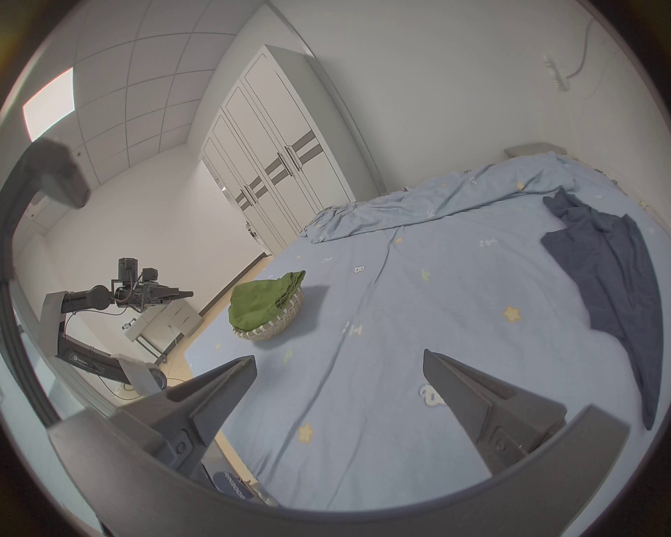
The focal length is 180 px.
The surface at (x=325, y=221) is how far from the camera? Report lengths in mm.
1188 mm, roughly.
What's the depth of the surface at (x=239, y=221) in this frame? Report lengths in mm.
About 3386 mm.
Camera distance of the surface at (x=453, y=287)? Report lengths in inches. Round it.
Depth: 14 in.
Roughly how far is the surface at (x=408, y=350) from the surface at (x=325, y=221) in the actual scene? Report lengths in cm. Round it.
Looks like 102 cm.
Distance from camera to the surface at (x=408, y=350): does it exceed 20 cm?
Yes.
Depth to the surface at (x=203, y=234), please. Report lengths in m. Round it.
About 2.86 m.
